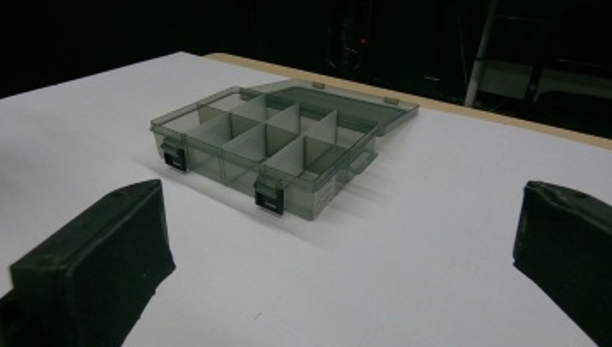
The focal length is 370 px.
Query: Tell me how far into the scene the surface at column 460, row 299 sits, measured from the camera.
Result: Around 24.2 cm
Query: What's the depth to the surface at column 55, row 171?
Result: Around 36.8 cm
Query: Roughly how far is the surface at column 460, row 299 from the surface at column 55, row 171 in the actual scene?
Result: Around 38.2 cm
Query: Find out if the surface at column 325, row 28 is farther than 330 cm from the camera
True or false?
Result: False
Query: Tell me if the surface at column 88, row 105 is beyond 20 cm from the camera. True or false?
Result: True
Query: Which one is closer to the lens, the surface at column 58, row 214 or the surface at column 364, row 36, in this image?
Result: The surface at column 58, row 214
